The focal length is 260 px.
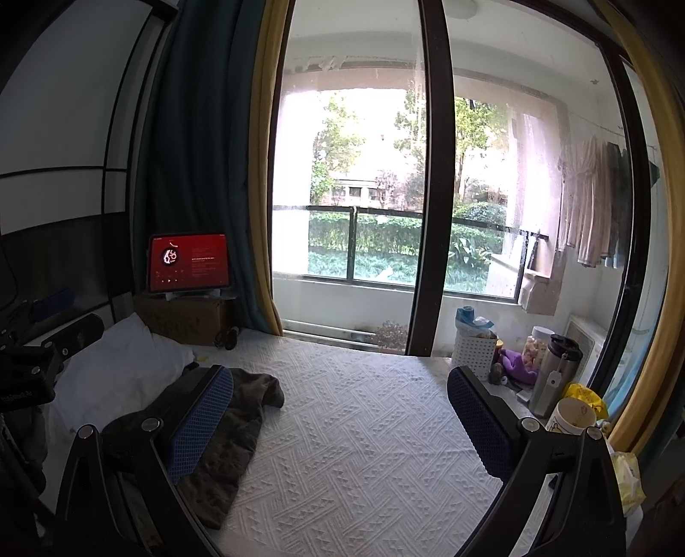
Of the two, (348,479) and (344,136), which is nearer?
(348,479)

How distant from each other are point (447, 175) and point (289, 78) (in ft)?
1.66

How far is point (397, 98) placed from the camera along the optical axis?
1.919ft

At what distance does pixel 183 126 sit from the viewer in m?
0.56

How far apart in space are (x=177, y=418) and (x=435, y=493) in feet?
1.25

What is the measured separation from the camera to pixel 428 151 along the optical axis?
0.61 meters

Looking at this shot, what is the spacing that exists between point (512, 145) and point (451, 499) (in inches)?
46.44

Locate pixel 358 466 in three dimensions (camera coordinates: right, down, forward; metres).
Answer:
(0.027, 0.268, 0.343)

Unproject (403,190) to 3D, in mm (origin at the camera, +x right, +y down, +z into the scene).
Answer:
(181, -293, 695)

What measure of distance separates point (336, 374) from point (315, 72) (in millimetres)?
824

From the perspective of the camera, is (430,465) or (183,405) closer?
(183,405)

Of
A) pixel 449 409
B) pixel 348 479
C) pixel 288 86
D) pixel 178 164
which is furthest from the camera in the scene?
pixel 178 164

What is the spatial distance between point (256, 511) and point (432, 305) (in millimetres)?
618

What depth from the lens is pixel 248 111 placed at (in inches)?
18.75

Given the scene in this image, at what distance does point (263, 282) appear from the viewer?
66.9 cm

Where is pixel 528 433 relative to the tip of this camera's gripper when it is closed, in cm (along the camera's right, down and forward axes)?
(5.8, 0.8, -7.1)

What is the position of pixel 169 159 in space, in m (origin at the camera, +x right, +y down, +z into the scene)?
(-0.518, -0.405, 0.596)

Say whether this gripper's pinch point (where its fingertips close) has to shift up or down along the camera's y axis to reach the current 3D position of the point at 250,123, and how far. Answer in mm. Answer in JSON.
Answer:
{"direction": "up", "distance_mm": 427}

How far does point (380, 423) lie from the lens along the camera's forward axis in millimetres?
440

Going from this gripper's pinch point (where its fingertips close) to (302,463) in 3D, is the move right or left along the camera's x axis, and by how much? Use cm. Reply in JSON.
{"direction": "left", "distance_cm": 6.1}

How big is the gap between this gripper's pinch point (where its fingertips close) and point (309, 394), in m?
0.43

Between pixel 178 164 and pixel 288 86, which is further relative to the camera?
pixel 178 164

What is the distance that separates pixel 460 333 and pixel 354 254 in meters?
0.40

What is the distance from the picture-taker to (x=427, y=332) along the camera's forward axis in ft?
2.31

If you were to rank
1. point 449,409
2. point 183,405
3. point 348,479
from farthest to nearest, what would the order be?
point 449,409, point 348,479, point 183,405

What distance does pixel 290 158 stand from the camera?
65.8 centimetres

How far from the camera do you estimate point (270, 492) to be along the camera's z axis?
28.1 centimetres
